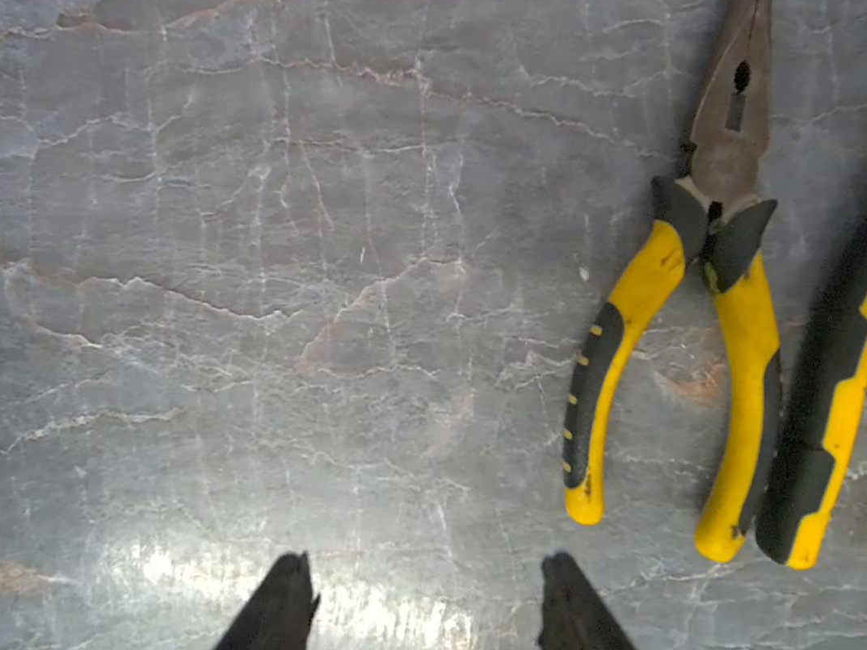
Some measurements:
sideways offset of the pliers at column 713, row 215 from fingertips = 8cm to the right
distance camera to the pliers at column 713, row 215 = 16cm
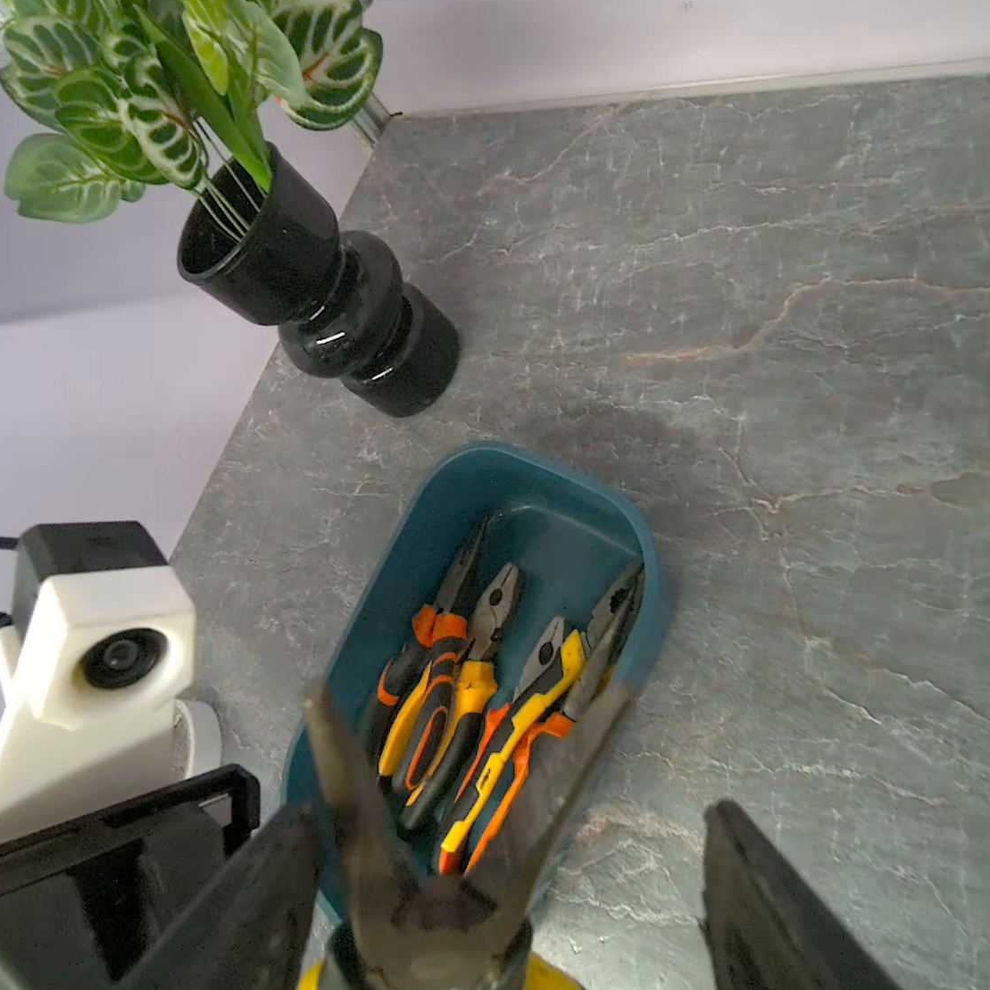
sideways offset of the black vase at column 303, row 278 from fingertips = 12cm to the left
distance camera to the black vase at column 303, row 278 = 36cm
